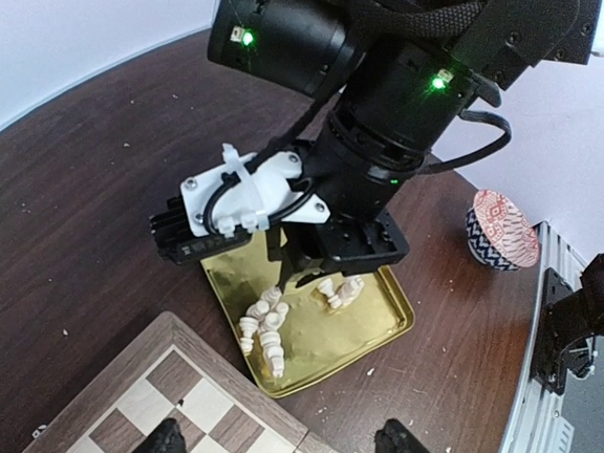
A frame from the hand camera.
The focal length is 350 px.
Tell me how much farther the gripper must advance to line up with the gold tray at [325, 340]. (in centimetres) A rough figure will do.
roughly 19 cm
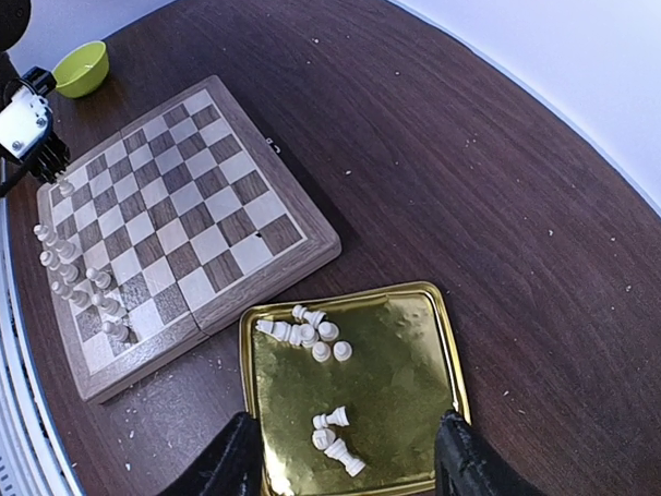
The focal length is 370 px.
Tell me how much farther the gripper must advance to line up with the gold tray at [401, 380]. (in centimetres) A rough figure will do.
roughly 15 cm
